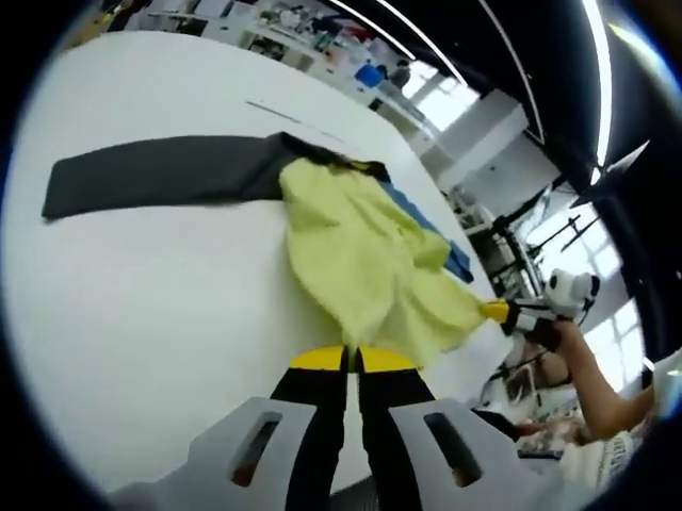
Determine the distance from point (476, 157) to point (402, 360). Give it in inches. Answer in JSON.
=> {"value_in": 172.5}
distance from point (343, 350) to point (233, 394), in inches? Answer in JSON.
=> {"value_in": 3.7}
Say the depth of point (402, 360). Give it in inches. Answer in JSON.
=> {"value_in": 3.7}
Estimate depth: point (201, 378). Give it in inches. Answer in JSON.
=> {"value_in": 4.4}
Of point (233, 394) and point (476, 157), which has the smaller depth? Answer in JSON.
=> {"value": "point (233, 394)"}
